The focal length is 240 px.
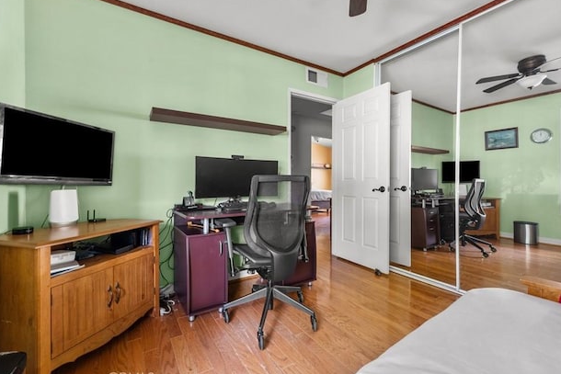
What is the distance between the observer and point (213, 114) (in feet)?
8.38

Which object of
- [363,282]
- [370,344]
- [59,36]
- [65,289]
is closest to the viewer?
[65,289]

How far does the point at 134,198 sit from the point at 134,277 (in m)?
0.77

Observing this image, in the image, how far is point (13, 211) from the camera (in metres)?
1.52

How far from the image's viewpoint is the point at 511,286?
2.32m

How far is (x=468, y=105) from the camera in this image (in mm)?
2649

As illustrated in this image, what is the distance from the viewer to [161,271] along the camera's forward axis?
89.6 inches

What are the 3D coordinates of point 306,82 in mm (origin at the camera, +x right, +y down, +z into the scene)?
(352, -1401, 3223)

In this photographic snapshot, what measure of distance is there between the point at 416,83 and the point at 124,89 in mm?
3657

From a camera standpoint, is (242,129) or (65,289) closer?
(65,289)

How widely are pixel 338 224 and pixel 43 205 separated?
3.03m

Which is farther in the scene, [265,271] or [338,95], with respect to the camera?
[338,95]

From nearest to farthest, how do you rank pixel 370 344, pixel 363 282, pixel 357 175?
1. pixel 370 344
2. pixel 363 282
3. pixel 357 175

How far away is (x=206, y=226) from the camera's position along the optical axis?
1.94 meters

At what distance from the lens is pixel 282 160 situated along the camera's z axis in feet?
9.93

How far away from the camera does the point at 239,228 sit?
2.74 m

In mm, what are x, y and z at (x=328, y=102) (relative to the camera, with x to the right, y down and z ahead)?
(692, -1208, 3441)

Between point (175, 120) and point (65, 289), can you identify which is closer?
point (65, 289)

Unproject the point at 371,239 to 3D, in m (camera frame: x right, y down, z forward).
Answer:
(1.09, 0.63, 2.87)

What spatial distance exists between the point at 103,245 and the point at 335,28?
9.51ft

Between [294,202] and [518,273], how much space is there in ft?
8.92

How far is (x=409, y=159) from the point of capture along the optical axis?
289 cm

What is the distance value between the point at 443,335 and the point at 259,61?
9.84 ft
